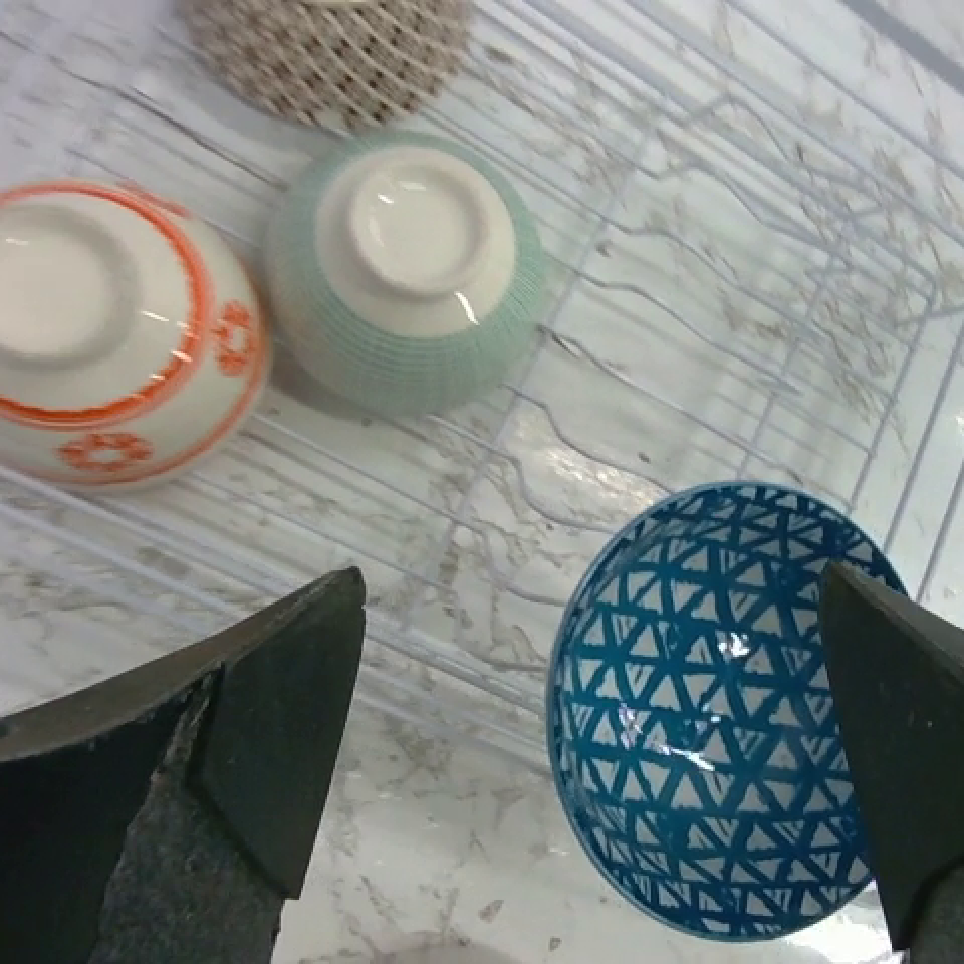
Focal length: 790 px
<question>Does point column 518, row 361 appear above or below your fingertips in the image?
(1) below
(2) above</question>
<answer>(2) above</answer>
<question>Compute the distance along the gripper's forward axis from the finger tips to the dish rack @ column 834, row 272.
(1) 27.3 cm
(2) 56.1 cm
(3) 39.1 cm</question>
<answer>(1) 27.3 cm</answer>
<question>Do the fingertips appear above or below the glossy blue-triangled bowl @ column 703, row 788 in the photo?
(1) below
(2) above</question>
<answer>(2) above</answer>
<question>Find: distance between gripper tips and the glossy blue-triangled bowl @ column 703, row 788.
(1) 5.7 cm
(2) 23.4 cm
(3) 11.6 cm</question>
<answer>(3) 11.6 cm</answer>
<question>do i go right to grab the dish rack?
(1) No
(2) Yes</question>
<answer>(2) Yes</answer>
